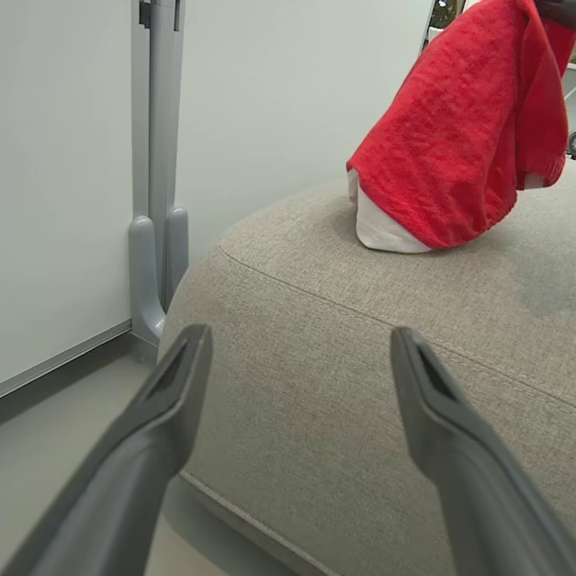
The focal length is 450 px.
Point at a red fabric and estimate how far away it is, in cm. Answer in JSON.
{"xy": [468, 131], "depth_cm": 30.5}
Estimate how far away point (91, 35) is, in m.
0.448
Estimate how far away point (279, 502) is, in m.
0.351
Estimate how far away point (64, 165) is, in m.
0.478
